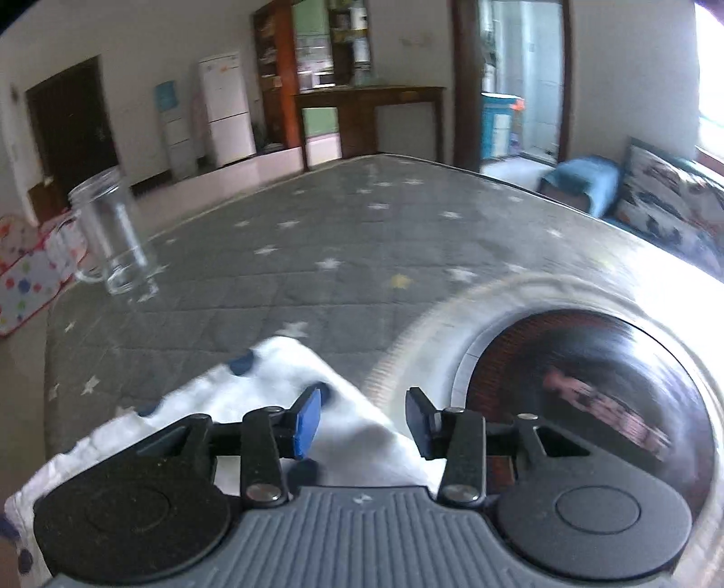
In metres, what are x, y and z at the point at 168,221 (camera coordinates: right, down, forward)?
(-1.880, -0.934, 2.706)

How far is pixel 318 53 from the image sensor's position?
13.040 feet

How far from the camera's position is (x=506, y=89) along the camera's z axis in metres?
3.335

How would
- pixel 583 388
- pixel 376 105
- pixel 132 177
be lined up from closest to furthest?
pixel 583 388 < pixel 376 105 < pixel 132 177

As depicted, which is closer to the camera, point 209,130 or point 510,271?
point 510,271

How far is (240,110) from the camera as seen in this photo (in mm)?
3636

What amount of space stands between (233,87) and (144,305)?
180.11 inches

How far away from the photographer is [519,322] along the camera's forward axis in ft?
0.870

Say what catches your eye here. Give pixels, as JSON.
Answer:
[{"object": "clear glass mug", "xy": [113, 235]}]

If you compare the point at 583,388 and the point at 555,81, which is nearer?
the point at 583,388

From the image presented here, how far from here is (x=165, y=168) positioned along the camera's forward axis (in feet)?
12.305

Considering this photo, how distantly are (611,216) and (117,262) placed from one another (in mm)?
1697

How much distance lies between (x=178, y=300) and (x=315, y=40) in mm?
5490

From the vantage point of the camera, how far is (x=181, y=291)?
343 millimetres

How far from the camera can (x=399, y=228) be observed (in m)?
0.416

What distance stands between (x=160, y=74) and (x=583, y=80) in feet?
15.516

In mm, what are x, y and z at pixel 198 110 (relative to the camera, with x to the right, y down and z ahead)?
(-2302, -2883, 3547)

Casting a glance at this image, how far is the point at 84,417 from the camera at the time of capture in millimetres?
211
